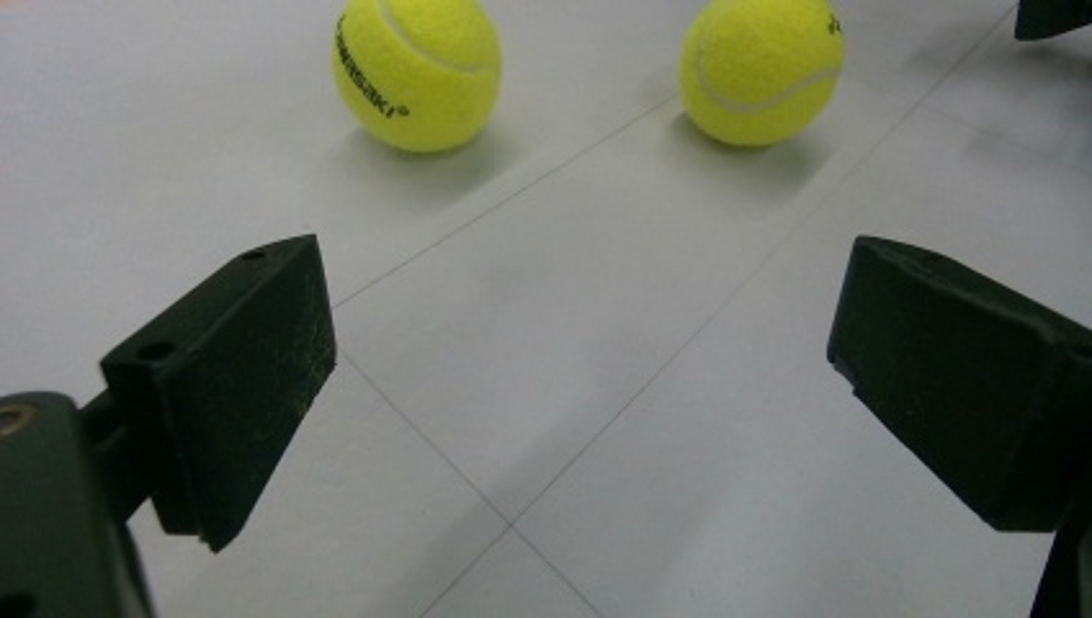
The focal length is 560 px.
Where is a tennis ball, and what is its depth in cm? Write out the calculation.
Pixel: (415, 45)
Edge pixels: (336, 75), (498, 75)
Apparent span = 498 - 336 = 162 px
True span ≈ 6.0 cm
Distance = focal length * true span / apparent span = 560 * 6.0 / 162 = 20.7 cm
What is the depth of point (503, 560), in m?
0.133
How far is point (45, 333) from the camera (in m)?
0.170
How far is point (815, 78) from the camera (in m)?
0.213
